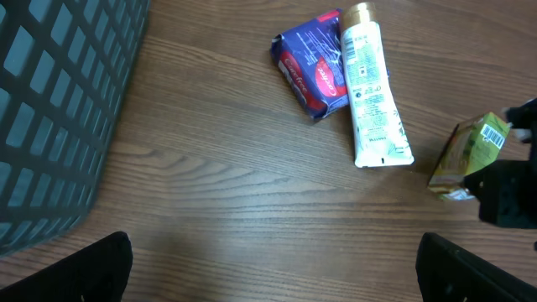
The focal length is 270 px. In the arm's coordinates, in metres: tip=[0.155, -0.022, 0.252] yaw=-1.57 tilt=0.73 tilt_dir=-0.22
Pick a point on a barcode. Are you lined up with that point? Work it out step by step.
Barcode: at (491, 134)
Spot straight below the gripper: (228, 228)
Error right in the picture ≈ 0.328 m
Error up in the picture ≈ 0.121 m
Picture right, in the arm's axes = (cos(yaw), sin(yaw)) = (cos(-1.57), sin(-1.57)) = (0.001, -1.000)
Picture up, in the arm's axes = (-sin(yaw), cos(yaw)) = (1.000, 0.001)
Move = error right × picture right + error up × picture up = 0.328 × (0.001, -1.000) + 0.121 × (1.000, 0.001) = (0.121, -0.328) m
Goal = tip + move = (0.155, -0.022) + (0.121, -0.328) = (0.276, -0.350) m
Length of the move = √(0.121² + (-0.328)²) = 0.350 m
Lined up (within 0.02 m)? 0.350 ≥ 0.02, so no
